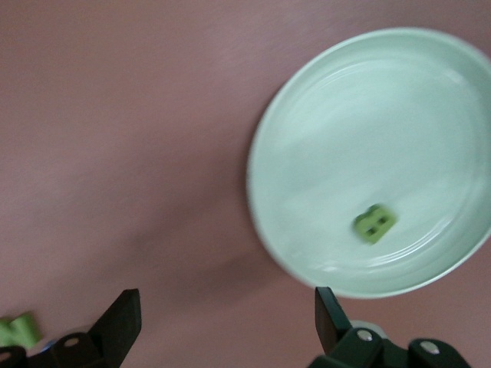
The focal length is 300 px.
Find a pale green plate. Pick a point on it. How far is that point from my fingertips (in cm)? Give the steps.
Where the fingertips would meet: pixel (227, 293), depth ≈ 16.4 cm
Pale green plate: pixel (307, 153), depth ≈ 23.0 cm
Forward = object depth - fingertip depth = 23.0 - 16.4 = 6.6 cm
Right of the fingertips ≈ 5.7 cm
Down from the fingertips ≈ -8.4 cm
Total distance = sqrt(forward^2 + right^2 + down^2) = sqrt(6.6^2 + 5.7^2 + (-8.4)^2) = 12.1 cm
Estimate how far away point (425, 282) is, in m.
0.238
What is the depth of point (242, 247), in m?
0.252
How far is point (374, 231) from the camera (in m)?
0.244
